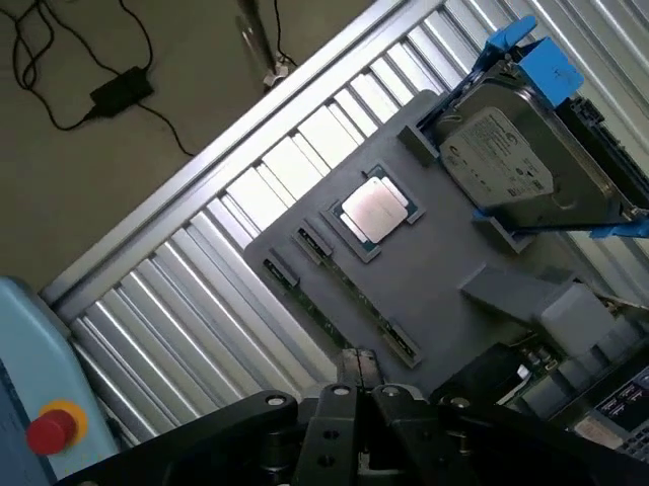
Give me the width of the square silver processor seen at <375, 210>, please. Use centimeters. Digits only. 4.8
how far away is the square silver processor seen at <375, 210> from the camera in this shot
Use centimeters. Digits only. 31.4
